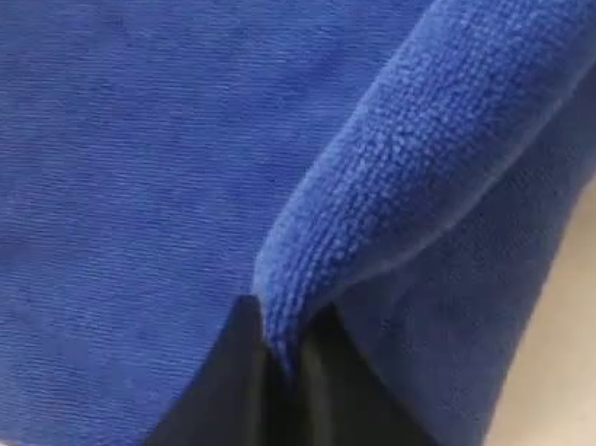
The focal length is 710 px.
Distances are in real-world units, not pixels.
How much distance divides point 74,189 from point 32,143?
0.072ft

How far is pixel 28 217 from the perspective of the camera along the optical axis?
22.7 cm

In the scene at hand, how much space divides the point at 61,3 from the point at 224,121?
2.77 inches

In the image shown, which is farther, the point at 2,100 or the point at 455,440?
the point at 2,100

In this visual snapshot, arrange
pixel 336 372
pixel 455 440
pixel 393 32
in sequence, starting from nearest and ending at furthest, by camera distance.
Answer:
pixel 336 372 → pixel 455 440 → pixel 393 32

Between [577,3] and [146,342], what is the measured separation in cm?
15.3

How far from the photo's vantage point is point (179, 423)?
0.081 m

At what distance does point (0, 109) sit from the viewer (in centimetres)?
23.0

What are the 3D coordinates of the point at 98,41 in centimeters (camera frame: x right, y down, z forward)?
(-6.4, -5.8, 22.4)

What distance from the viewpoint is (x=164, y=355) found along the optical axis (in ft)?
0.693

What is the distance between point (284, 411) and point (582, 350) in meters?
0.120

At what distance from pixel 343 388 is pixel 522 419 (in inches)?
5.29

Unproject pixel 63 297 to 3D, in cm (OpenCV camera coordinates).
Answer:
(-7.2, 2.3, 22.2)

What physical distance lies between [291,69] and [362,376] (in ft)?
0.435

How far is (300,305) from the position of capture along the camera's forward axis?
0.353ft

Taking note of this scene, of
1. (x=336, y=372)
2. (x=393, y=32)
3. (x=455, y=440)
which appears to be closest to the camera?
(x=336, y=372)

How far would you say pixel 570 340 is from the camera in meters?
0.201

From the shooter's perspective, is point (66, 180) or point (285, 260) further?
point (66, 180)

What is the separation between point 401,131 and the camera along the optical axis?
10.7cm

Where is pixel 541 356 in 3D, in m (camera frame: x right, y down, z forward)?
(0.066, 0.036, 0.204)

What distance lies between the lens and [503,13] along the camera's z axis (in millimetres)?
107

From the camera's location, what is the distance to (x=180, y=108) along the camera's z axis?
0.709 ft
